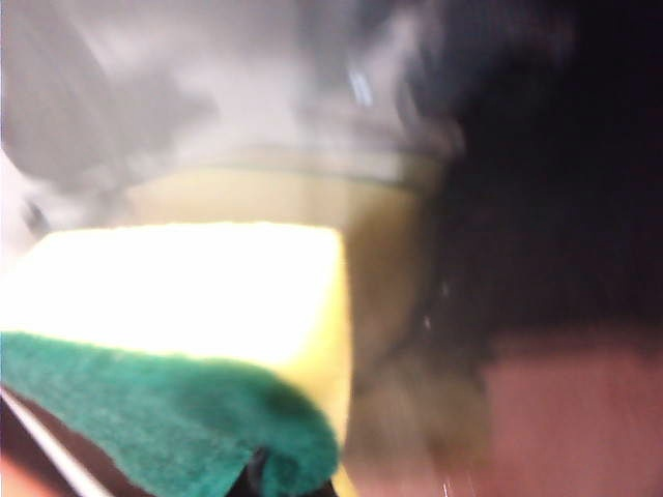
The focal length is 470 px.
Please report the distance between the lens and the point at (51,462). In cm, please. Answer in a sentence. Its depth is about 36.7 cm.
